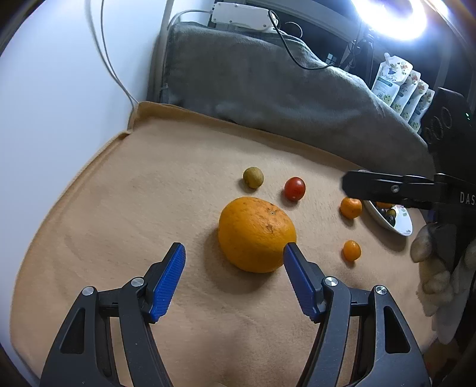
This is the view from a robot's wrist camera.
Comparing how far the tomato seen at x=294, y=187 and the yellowish fruit seen at x=255, y=231 are from the camera, the nearer is the yellowish fruit.
A grasp on the tomato seen at x=294, y=187 requires a jaw opening of about 3cm.
The yellowish fruit seen at x=255, y=231 and the tan blanket seen at x=159, y=187 sit about 13cm from each other.
